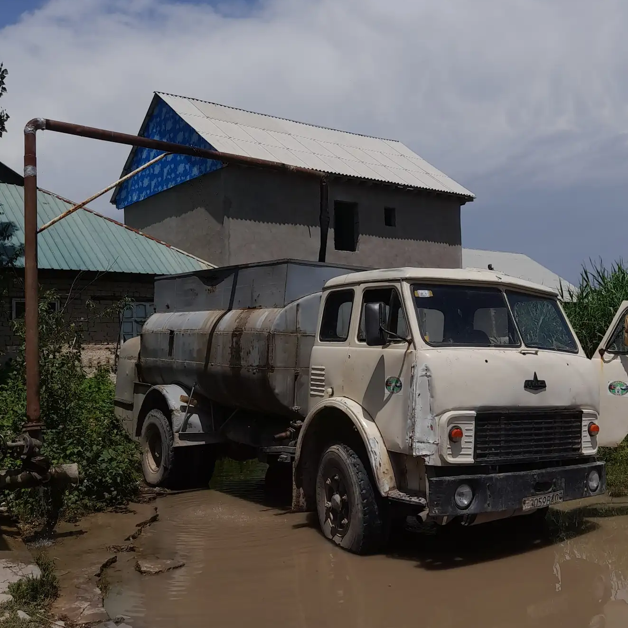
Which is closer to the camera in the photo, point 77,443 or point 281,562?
point 281,562

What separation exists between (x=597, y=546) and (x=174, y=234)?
16452 millimetres

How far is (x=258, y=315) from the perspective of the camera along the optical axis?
7.83 metres

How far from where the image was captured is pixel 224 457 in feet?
33.1

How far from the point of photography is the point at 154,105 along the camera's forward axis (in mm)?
21583

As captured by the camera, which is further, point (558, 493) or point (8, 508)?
point (8, 508)

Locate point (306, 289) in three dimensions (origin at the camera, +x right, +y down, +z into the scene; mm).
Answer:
(-75, -259, 7699)

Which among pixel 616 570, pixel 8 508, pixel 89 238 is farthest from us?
pixel 89 238

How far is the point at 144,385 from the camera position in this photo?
1028 cm

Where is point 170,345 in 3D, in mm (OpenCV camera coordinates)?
(-1909, 417, 9590)

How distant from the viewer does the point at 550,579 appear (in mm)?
5399

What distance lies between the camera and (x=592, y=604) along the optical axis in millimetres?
4911

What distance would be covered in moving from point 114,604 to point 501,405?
3.22 metres

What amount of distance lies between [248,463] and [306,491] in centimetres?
472

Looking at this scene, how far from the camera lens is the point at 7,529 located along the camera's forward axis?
7.00 metres

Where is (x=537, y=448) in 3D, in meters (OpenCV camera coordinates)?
(1.81, 1.09, 5.75)

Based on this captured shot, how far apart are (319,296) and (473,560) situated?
9.76 ft

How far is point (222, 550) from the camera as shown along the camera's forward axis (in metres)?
6.50

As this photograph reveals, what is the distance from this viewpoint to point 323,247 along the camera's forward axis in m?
10.2

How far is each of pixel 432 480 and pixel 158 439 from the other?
203 inches

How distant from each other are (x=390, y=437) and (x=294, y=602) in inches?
57.7

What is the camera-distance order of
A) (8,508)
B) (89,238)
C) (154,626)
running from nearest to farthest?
(154,626) → (8,508) → (89,238)
